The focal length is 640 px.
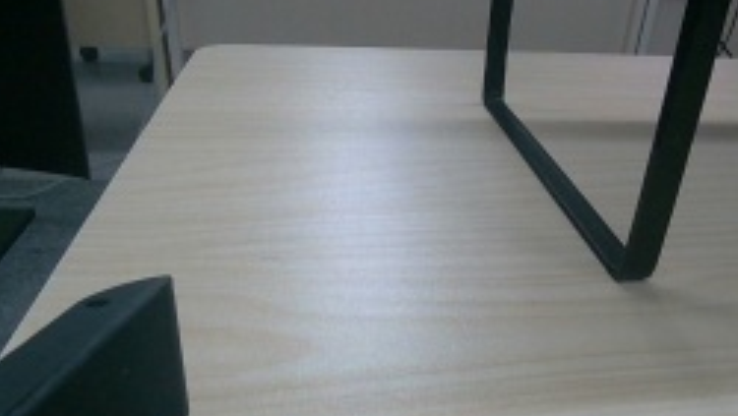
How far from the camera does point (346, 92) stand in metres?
0.394

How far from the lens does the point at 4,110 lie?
47.76 inches

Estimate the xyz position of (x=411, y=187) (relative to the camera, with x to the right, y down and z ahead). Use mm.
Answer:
(19, -9, 277)

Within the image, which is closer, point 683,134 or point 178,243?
point 683,134

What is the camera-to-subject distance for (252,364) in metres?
0.173

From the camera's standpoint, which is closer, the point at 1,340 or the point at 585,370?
the point at 585,370

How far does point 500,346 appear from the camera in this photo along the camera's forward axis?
183mm

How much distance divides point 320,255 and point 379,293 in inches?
1.20

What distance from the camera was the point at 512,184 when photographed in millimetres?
284

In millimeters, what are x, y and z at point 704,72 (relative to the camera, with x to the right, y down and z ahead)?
(93, -38, 172)

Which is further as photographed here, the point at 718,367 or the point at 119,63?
the point at 119,63

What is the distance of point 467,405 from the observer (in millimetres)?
160

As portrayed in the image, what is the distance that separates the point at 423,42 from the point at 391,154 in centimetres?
136.6

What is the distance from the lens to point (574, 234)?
24.5 cm

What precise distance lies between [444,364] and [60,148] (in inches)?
48.95

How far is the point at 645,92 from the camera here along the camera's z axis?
0.428 metres

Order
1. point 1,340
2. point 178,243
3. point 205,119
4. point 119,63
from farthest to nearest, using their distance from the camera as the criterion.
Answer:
point 119,63 > point 1,340 > point 205,119 > point 178,243

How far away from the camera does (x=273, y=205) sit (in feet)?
0.843

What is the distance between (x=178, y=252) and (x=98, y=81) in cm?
248.3

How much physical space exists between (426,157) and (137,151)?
13.2 cm

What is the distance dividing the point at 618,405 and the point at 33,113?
127.6 cm

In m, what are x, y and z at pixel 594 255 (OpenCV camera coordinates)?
(0.084, 0.017, 0.231)

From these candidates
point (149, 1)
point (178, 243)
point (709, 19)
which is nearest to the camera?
point (709, 19)
